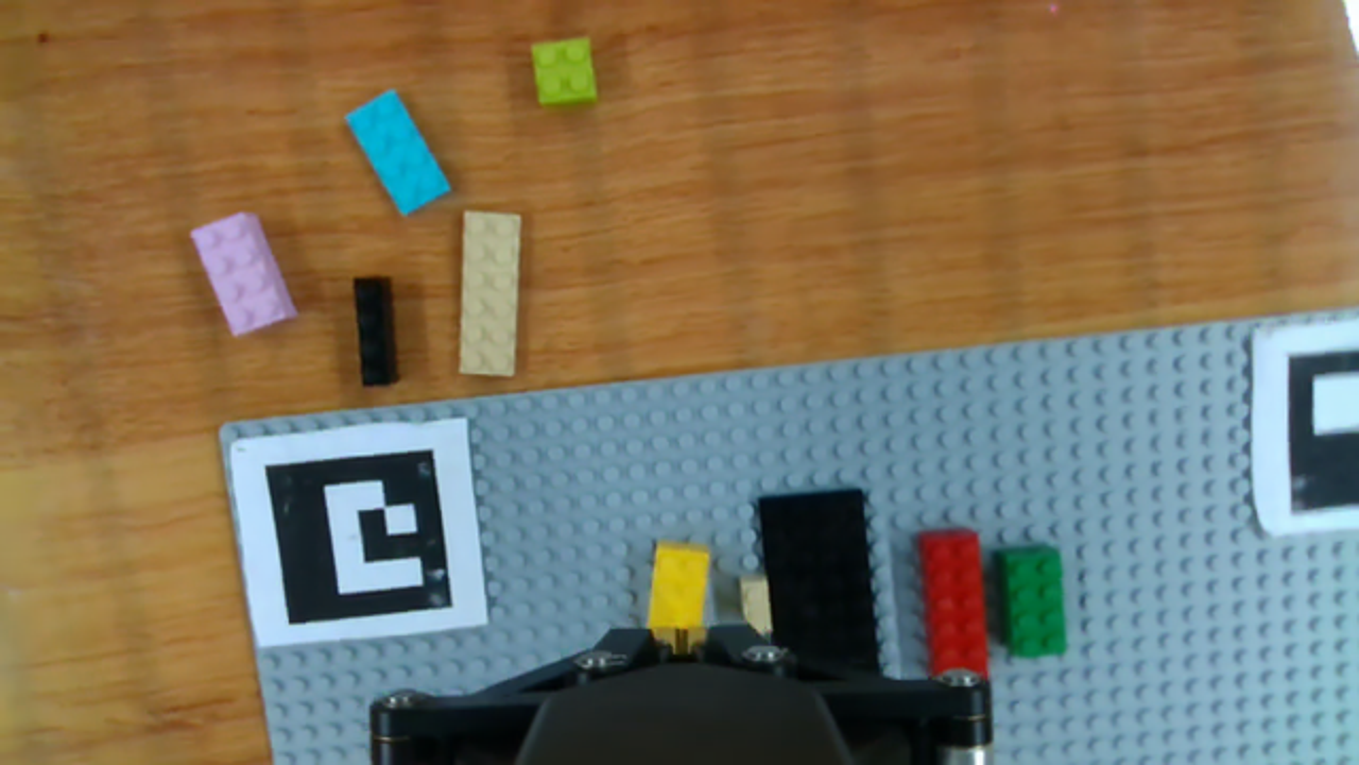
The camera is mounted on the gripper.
From the camera's view, which of the two is not the rightmost: the black block @ (814, 530) or the green block @ (1030, 564)?
A: the green block
B: the black block
Answer: B
To slide the green block @ (1030, 564) until it touches the black block @ (814, 530), which way, left or right, must the green block @ (1030, 564) be pushed as seen in the image?
A: right
B: left
Answer: B
With y pointing up, when moving the mouse from the green block @ (1030, 564) to the grey baseplate, is the vertical offset negative or positive?
A: positive
B: negative
Answer: A
